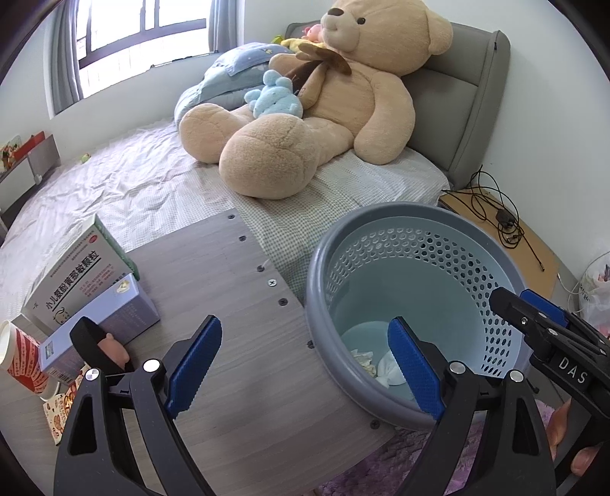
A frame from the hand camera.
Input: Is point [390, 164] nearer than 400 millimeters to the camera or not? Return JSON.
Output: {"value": false}
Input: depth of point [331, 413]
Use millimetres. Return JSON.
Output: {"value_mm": 144}
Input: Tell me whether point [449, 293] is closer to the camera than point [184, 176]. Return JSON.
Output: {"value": true}
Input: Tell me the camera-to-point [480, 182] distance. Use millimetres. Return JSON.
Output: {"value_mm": 719}
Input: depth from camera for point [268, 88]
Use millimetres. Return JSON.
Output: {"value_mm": 616}
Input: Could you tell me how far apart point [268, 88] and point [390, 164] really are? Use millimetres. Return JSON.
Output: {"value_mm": 468}
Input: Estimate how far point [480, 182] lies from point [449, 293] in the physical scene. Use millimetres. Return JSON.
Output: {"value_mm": 726}
